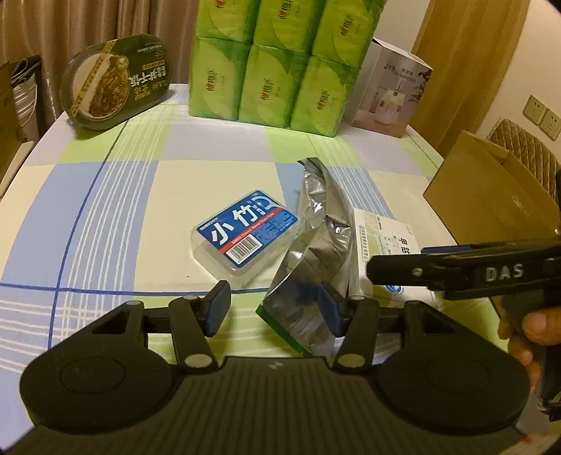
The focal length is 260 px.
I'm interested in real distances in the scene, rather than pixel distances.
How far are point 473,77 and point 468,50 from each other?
0.113 metres

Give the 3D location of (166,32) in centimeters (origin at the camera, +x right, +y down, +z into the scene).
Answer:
(-51.4, -89.2, 90.2)

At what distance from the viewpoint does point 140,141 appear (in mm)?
302

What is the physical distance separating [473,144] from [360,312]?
322mm

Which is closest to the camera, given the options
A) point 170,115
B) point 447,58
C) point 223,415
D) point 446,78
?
point 223,415

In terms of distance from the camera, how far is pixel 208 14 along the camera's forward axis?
0.257 m

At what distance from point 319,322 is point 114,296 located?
15.4cm

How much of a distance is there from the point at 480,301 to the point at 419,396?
12.20 inches

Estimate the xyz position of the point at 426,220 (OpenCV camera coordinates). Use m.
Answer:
(0.214, -0.004, 0.329)

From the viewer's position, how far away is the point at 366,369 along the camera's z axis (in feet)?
0.187

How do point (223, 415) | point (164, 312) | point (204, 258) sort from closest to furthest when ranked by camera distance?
point (223, 415) → point (164, 312) → point (204, 258)

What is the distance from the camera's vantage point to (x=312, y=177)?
0.222 metres

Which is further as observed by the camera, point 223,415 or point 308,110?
point 308,110

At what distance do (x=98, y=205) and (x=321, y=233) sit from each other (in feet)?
0.705

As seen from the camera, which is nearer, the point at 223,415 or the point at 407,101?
the point at 223,415

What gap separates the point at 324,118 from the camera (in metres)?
0.394

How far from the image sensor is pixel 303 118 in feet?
1.288

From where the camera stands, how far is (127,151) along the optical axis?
0.283 m

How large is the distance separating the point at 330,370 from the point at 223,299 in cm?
8.5

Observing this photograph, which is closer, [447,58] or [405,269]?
[405,269]

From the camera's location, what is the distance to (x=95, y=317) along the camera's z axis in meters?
0.152

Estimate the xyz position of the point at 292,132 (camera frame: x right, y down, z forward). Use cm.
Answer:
(2.6, -14.7, 40.4)

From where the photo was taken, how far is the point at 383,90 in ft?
1.392
